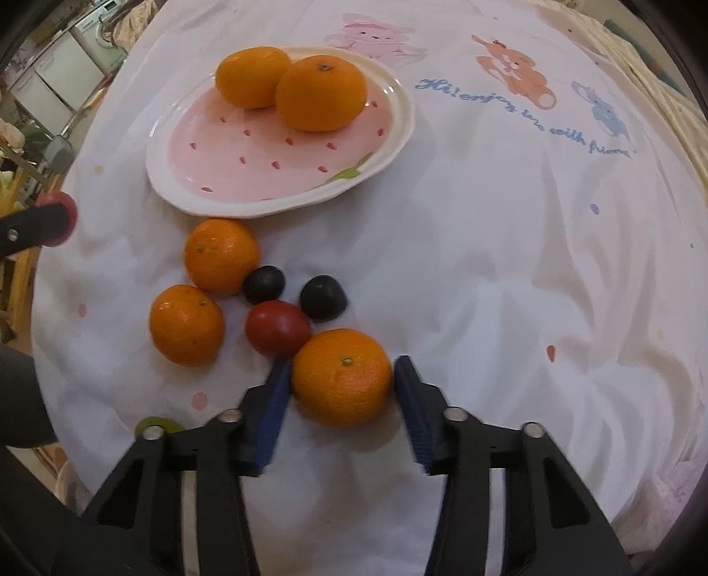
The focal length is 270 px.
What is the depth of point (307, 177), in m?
0.162
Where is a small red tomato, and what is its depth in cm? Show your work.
Position in the image: (276, 327)
Opposite edges: (255, 349), (296, 307)
Apparent size = √((296 - 255)² + (349 - 307)²) = 59 px
Actual size ≈ 2.8 cm
Distance = focal length × actual size / apparent size = 270 × 2.8 / 59 = 12.8 cm
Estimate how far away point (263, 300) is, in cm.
13.6
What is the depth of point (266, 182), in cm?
16.3
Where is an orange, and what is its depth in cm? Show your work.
Position in the image: (343, 368)
Opposite edges: (292, 383), (391, 372)
Apparent size = √((391 - 292)² + (383 - 372)²) = 100 px
Actual size ≈ 4.1 cm
Distance = focal length × actual size / apparent size = 270 × 4.1 / 100 = 11.1 cm
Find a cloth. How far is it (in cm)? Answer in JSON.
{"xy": [529, 248], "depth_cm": 14.2}
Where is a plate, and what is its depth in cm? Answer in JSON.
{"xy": [217, 158], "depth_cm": 16.9}
